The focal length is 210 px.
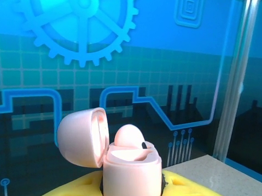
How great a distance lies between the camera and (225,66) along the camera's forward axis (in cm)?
80.5

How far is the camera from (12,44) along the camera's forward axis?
421 millimetres

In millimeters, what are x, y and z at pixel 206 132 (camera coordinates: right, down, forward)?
(298, 136, 837)

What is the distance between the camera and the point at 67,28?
0.473 meters

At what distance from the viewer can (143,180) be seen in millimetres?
66

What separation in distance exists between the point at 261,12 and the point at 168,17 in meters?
0.384

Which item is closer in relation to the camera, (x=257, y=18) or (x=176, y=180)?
(x=176, y=180)

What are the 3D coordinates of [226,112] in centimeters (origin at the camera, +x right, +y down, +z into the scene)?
(38.2, 5.7, 84.8)

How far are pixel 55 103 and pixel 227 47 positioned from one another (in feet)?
2.100

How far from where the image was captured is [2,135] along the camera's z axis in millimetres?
441

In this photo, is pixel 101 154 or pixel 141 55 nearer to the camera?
pixel 101 154

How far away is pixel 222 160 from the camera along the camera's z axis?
879mm

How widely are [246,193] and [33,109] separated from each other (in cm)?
64.8

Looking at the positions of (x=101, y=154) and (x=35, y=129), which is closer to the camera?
(x=101, y=154)

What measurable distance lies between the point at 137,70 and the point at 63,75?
204mm

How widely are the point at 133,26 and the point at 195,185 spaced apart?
53.4cm

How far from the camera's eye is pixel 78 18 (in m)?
0.481

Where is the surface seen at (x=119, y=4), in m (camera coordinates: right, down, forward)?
(-0.028, -0.229, 0.527)

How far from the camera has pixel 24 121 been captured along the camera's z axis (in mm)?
460

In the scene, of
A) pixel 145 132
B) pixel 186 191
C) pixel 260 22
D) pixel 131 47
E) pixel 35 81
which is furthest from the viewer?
pixel 260 22

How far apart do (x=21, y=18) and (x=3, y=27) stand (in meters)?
0.037

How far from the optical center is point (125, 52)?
1.851 ft

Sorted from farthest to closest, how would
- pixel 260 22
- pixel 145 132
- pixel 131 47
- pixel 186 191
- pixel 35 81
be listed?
pixel 260 22 → pixel 145 132 → pixel 131 47 → pixel 35 81 → pixel 186 191
